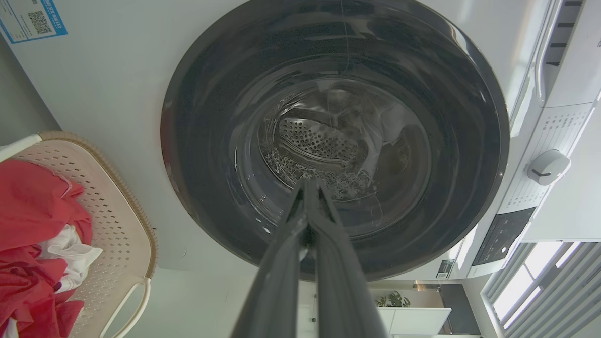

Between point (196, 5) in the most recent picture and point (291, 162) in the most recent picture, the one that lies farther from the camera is point (291, 162) in the most recent picture.
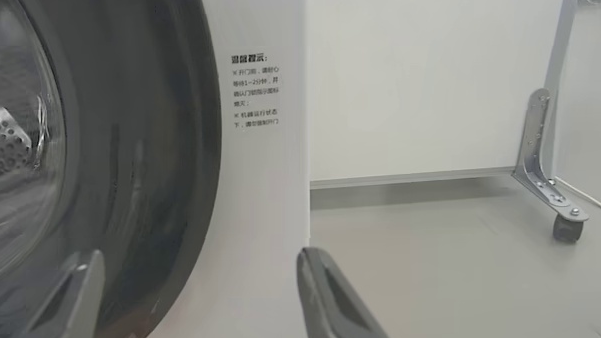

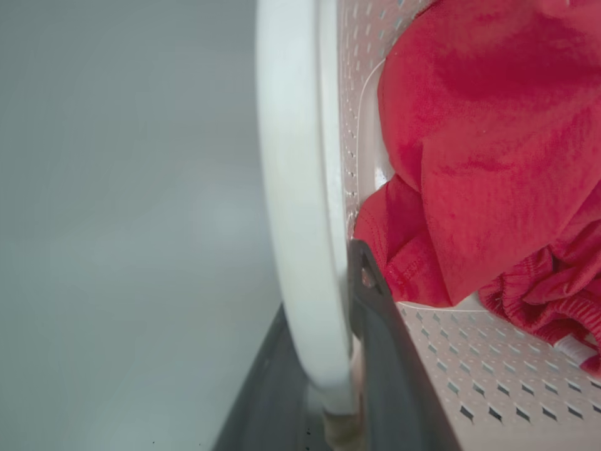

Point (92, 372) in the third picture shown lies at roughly 38 centimetres from the camera.
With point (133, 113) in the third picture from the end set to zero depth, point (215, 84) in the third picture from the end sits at -7 centimetres.
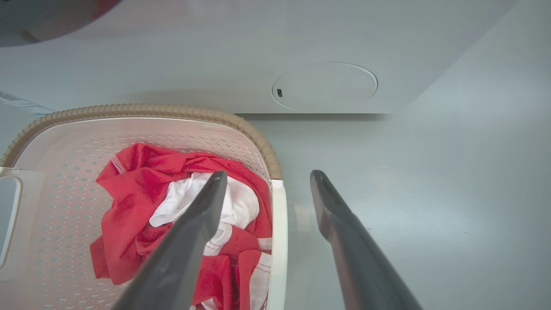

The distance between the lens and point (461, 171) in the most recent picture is 27 centimetres.
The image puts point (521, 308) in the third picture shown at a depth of 17 centimetres.
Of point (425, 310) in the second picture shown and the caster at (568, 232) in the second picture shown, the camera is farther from the caster at (568, 232) in the second picture shown.
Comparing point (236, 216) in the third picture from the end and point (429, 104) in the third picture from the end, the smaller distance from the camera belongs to point (236, 216) in the third picture from the end.
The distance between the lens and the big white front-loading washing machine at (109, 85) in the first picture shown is 35 centimetres.
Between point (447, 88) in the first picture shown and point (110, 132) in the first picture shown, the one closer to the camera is point (447, 88) in the first picture shown.
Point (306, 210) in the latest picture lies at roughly 30 centimetres from the camera.
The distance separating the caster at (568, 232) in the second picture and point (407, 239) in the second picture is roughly 29 centimetres.
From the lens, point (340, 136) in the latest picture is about 31 centimetres away.
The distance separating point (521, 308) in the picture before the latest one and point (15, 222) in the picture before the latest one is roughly 52 centimetres.
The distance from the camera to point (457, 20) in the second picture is 97 centimetres.
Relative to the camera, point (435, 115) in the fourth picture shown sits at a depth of 28 centimetres.
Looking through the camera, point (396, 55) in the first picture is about 27 centimetres away.
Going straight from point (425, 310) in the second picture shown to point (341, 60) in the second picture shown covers 46 centimetres.
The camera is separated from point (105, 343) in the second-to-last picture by 38 centimetres.
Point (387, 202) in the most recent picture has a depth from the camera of 28 centimetres.
